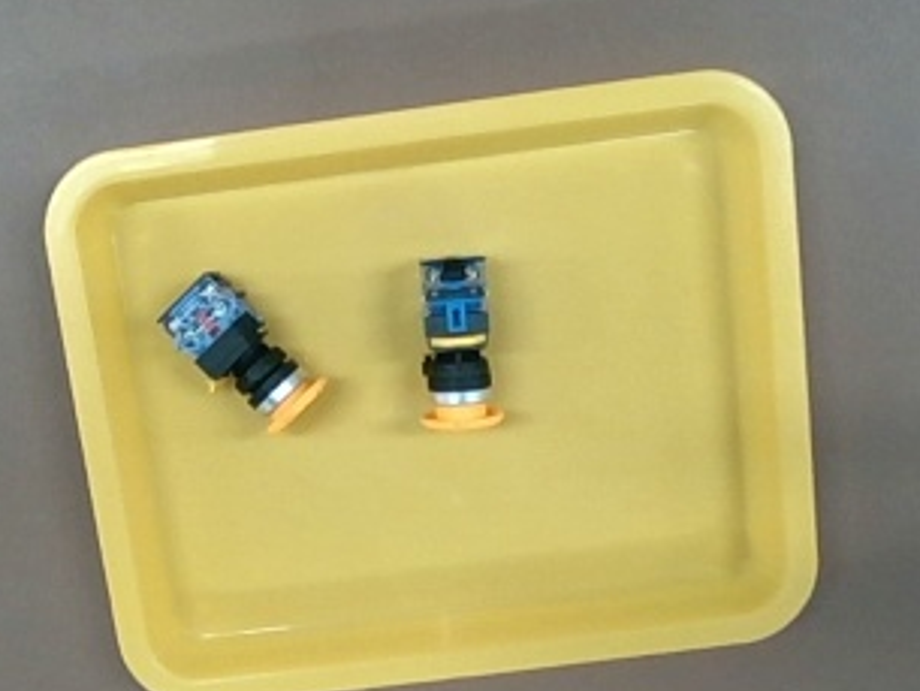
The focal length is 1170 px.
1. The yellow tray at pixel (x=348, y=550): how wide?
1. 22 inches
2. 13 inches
2
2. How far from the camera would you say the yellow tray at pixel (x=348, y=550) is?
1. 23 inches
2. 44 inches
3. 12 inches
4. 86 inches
1
